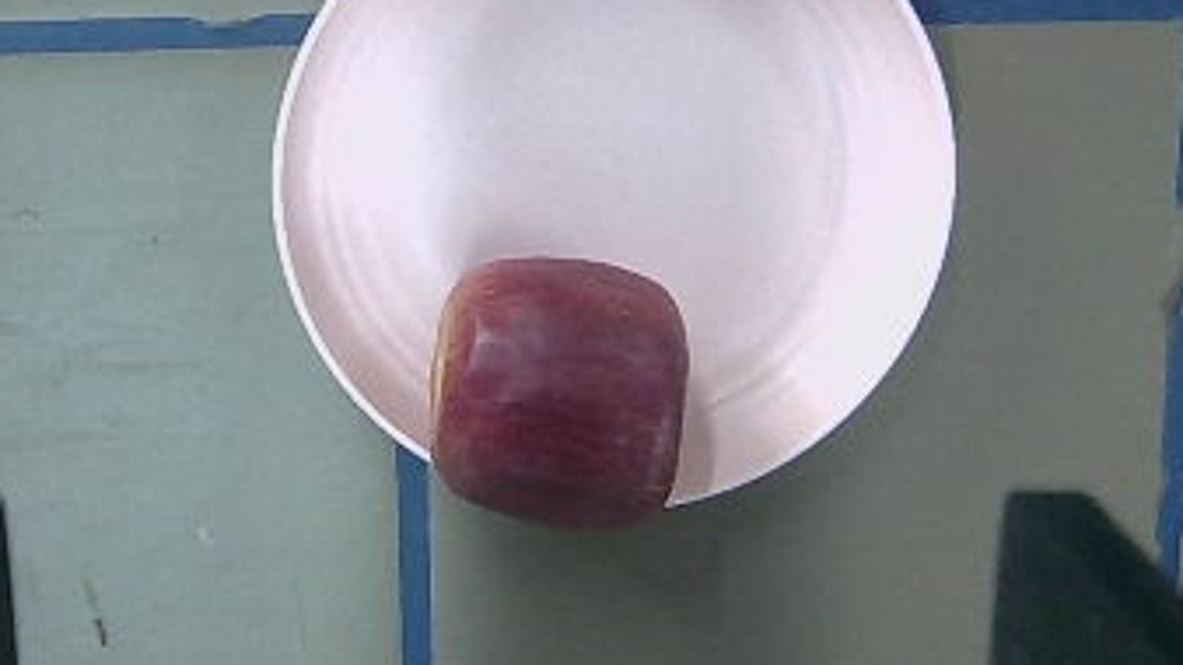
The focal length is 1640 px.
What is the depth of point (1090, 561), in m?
0.129
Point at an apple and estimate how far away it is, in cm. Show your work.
Pixel: (558, 365)
Edge pixels: (545, 520), (571, 259)
Size in pixels = √((571 − 545)² + (520 − 259)²) = 262 px
Physical size ≈ 7.2 cm
Depth = focal length × physical size ÷ size in pixels = 1640 × 7.2 ÷ 262 = 45.1 cm
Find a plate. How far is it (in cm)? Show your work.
Pixel: (628, 57)
Edge pixels: (285, 100), (945, 225)
Size in pixels = √((945 − 285)² + (225 − 100)²) = 672 px
Physical size ≈ 19.4 cm
Depth = focal length × physical size ÷ size in pixels = 1640 × 19.4 ÷ 672 = 47.3 cm
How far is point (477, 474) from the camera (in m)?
0.445
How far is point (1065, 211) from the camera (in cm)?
49.7
